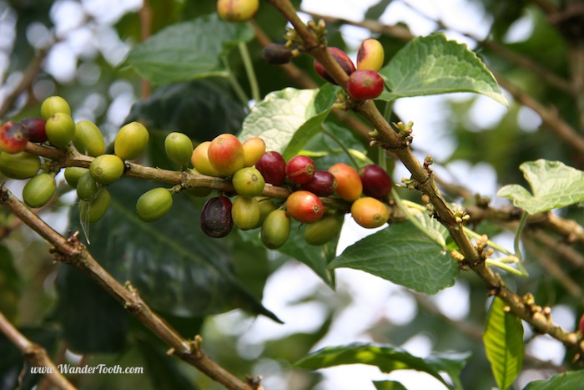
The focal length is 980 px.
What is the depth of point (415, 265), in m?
0.370
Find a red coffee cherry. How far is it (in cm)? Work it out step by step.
Position in the image: (339, 60)
Opposite edges: (316, 72), (349, 58)
Apparent size = sqrt((349 - 316)**2 + (72 - 58)**2) = 36 px
Actual size ~ 1.2 cm
Distance from the camera = focal length * actual size / apparent size = 980 * 1.2 / 36 = 32.7 cm
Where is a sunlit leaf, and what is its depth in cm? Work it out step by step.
Position in the image: (437, 70)
Opposite edges: (384, 67), (492, 75)
Apparent size = sqrt((492 - 384)**2 + (75 - 67)**2) = 108 px
Actual size ~ 4.0 cm
Distance from the camera = focal length * actual size / apparent size = 980 * 4.0 / 108 = 36.3 cm
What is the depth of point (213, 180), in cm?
33.3
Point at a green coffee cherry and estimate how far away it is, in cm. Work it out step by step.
Position in the image: (275, 229)
Opposite edges: (269, 248), (282, 210)
Apparent size = sqrt((282 - 269)**2 + (248 - 210)**2) = 40 px
Actual size ~ 1.4 cm
Distance from the camera = focal length * actual size / apparent size = 980 * 1.4 / 40 = 34.3 cm
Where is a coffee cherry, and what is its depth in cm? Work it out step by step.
Position in the image: (217, 217)
Opposite edges: (214, 237), (219, 196)
Apparent size = sqrt((219 - 214)**2 + (237 - 196)**2) = 41 px
Actual size ~ 1.4 cm
Distance from the camera = focal length * actual size / apparent size = 980 * 1.4 / 41 = 33.5 cm
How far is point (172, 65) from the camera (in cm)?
50.2
